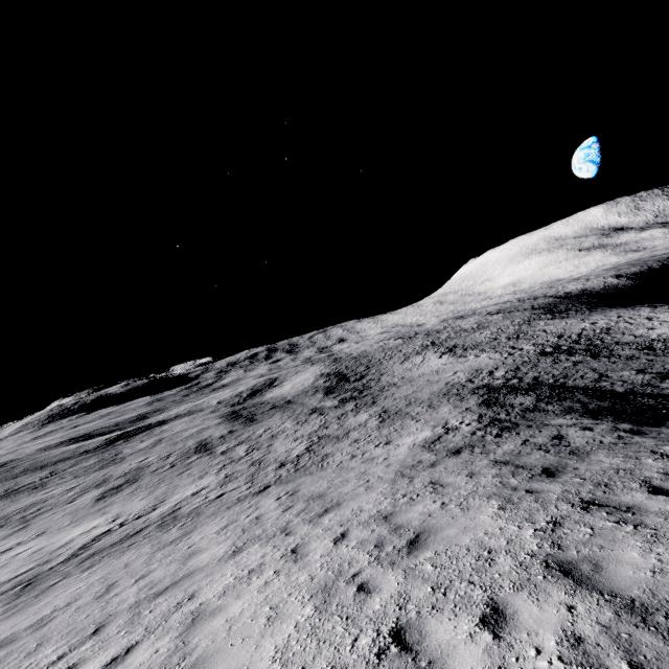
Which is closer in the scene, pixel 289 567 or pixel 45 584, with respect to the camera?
pixel 289 567

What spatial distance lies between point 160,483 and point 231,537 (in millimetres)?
17039

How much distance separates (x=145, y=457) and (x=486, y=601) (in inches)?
1516

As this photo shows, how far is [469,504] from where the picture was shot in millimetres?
7035

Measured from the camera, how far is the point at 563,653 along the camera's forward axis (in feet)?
9.71

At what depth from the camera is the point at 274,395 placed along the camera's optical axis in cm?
5775

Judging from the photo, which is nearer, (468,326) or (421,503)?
(421,503)

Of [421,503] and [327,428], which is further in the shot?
[327,428]

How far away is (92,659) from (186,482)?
17.4m

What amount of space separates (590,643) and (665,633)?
0.60 m

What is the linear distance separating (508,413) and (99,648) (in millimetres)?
18081

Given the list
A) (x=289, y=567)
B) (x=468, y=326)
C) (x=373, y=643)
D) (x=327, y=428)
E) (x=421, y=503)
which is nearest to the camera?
(x=373, y=643)

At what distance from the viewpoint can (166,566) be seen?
30.1ft

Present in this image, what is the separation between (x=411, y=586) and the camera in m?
4.67

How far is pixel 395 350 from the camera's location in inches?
2640

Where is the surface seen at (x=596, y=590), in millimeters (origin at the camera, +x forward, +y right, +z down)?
(3607, 2824, 2756)

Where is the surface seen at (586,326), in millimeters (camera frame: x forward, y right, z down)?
(42094, 31768, -987)

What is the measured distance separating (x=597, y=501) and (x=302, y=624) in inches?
204

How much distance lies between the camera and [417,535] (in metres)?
6.25

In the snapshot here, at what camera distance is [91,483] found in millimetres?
29781

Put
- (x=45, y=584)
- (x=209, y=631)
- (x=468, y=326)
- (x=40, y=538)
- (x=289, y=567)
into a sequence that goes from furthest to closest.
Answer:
(x=468, y=326), (x=40, y=538), (x=45, y=584), (x=289, y=567), (x=209, y=631)

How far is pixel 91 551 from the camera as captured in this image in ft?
44.3

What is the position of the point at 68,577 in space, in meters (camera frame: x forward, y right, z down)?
(11.18, -8.89, 8.12)
